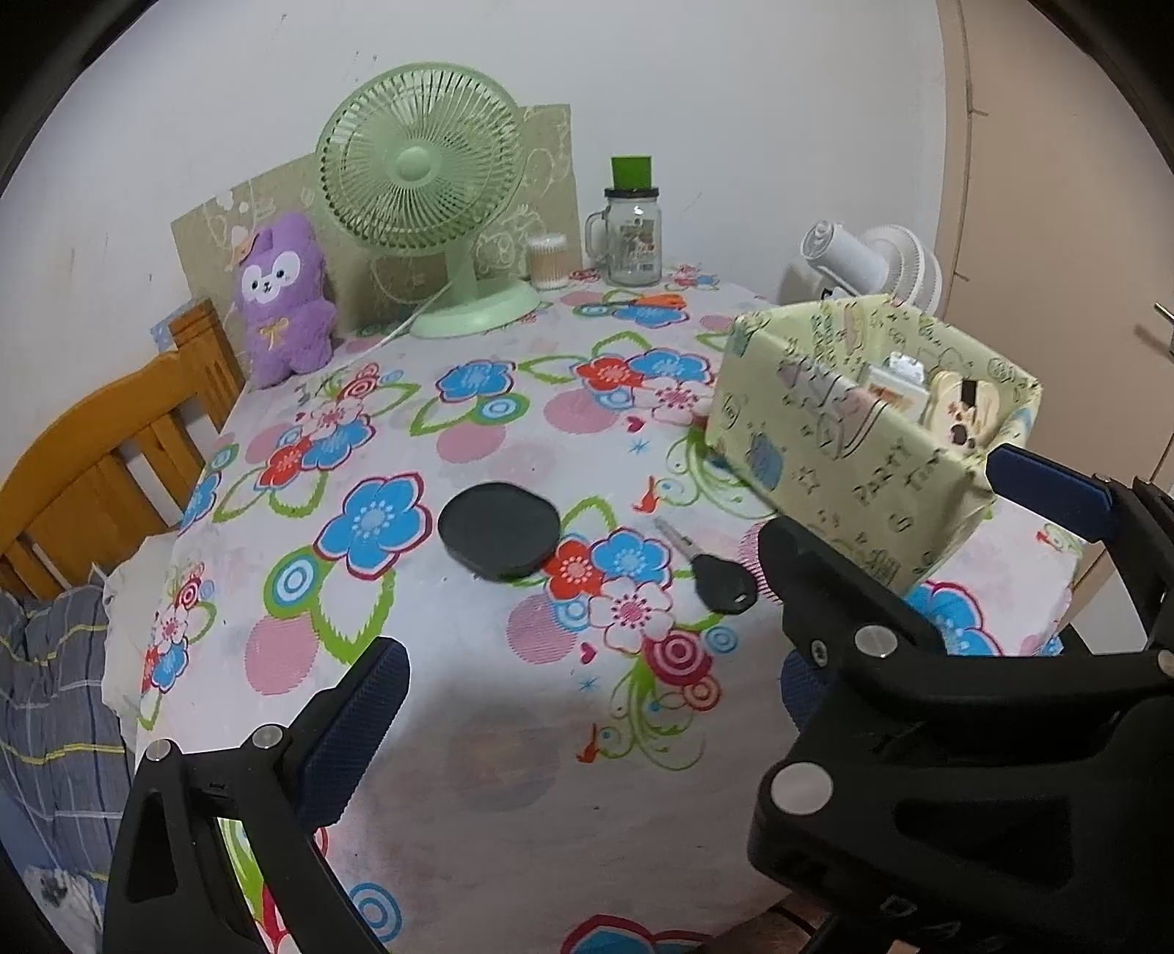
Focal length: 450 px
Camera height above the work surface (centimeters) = 18.7
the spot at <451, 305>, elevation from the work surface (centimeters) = 2.3
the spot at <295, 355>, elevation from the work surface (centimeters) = 3.0
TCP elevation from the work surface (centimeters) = 7.0
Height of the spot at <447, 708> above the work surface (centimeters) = 0.0
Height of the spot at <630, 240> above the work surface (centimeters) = 6.7
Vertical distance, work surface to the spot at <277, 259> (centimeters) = 15.4
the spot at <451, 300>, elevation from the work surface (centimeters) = 2.8
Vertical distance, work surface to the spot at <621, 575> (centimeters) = 0.0
